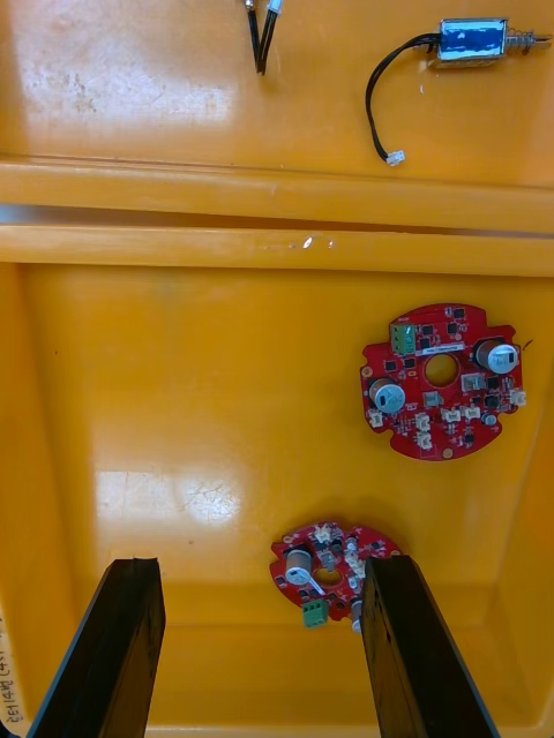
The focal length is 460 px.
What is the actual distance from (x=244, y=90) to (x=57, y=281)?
136 mm

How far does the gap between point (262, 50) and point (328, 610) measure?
33.9 centimetres

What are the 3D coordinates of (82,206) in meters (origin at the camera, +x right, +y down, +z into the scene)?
(-0.069, -0.057, 0.169)

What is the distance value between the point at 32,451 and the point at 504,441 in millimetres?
282

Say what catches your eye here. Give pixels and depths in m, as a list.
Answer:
- yellow bin (174,381): 0.262 m

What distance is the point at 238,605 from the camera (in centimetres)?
32.0

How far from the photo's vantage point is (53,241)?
0.173 m

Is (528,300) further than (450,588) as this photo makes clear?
No

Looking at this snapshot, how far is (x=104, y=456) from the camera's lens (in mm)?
279

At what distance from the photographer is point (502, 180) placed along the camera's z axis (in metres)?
0.227

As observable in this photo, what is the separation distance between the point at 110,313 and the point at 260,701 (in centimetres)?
26.3

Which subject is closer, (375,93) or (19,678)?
(375,93)

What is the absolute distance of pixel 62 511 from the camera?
0.960 ft

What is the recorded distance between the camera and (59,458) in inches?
10.99

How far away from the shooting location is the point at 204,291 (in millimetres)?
245

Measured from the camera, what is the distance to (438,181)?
0.227m

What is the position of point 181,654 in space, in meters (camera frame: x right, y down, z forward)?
(-0.058, 0.206, 0.312)

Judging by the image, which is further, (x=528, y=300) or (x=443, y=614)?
(x=443, y=614)
